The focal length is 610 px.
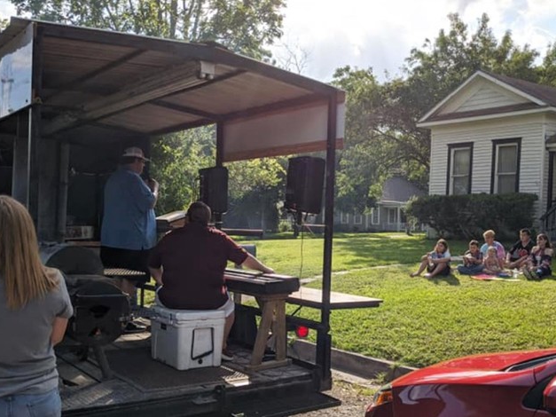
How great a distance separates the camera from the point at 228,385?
4.38m

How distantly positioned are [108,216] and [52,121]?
7.17 feet

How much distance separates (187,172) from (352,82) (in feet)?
37.9

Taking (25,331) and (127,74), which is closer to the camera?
(25,331)

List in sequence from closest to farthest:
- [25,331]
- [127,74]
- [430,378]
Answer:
[25,331]
[430,378]
[127,74]

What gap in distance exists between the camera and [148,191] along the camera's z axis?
242 inches

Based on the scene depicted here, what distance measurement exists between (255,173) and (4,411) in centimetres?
3154

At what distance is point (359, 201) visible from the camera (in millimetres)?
48278

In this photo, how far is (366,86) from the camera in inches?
1146

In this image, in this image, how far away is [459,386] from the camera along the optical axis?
3.05 meters

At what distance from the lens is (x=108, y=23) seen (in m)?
30.3

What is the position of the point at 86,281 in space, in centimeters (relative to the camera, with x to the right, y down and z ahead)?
(-127, 49, 415)

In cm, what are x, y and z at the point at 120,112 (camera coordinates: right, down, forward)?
(-182, -111, 719)

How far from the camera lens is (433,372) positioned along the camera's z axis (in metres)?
3.46

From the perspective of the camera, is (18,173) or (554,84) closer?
(18,173)

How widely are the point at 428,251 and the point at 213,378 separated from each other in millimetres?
12564

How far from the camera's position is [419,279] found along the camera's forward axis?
37.7ft

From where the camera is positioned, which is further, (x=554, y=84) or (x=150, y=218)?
(x=554, y=84)

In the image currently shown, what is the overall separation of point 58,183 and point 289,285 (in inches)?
200

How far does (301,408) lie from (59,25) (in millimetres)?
3153

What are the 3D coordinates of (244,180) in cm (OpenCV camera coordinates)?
(-190, -159, 3482)

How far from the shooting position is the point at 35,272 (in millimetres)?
2602

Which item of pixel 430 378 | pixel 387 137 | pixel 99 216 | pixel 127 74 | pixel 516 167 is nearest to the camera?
pixel 430 378
